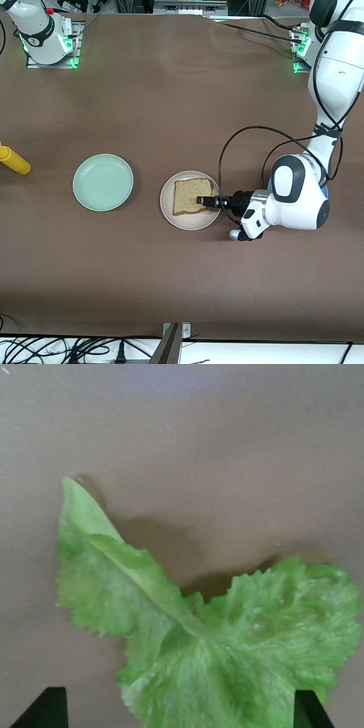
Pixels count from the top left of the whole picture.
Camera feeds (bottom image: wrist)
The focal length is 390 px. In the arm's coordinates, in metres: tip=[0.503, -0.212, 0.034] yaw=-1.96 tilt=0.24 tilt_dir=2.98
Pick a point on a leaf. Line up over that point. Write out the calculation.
Leaf: pixel (207, 645)
Spot straight below the gripper: (183, 660)
Gap right in the picture ≈ 0.012 m
Gap up in the picture ≈ 0.006 m
Picture right, in the arm's axes = (cos(yaw), sin(yaw)) = (cos(-1.96), sin(-1.96)) = (-0.379, -0.925)
Picture up, in the arm's axes = (-sin(yaw), cos(yaw)) = (0.925, -0.379)
Move = gap right × picture right + gap up × picture up = 0.012 × (-0.379, -0.925) + 0.006 × (0.925, -0.379) = (0.001, -0.013) m
Goal = tip + move = (0.503, -0.212) + (0.001, -0.013) = (0.504, -0.225) m
Distance to move = √(0.001² + (-0.013)²) = 0.013 m
Lined up before moving (within 0.02 m)? 0.013 < 0.02, so yes
